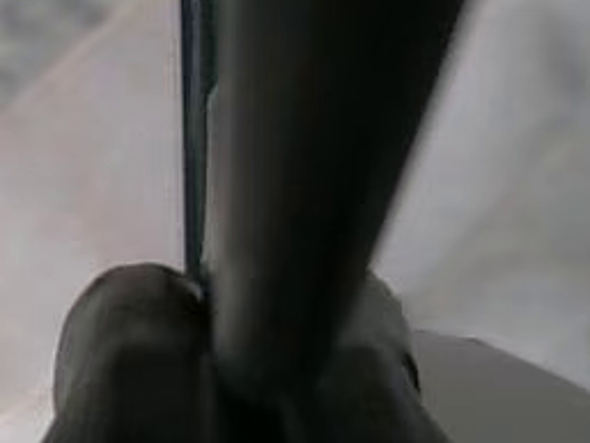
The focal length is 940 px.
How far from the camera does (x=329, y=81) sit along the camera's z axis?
6.6 cm

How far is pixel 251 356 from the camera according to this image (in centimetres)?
6.9

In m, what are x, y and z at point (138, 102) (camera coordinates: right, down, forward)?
(-0.110, -0.083, 0.645)

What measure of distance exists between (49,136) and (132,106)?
62 mm

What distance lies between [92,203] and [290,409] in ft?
1.96

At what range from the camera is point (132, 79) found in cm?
64.4

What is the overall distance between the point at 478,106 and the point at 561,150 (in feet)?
0.21

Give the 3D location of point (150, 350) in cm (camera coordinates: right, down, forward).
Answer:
(-1.1, 1.0, 6.9)

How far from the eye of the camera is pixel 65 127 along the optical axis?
642 millimetres

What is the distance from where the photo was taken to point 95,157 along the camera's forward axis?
25.36 inches

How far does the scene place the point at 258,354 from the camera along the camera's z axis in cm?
6.9

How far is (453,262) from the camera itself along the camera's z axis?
665mm

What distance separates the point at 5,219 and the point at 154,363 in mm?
606

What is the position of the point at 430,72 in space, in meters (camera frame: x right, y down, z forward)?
(0.010, -0.012, 0.075)

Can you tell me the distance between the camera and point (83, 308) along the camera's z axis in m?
0.09

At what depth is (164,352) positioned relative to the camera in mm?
69
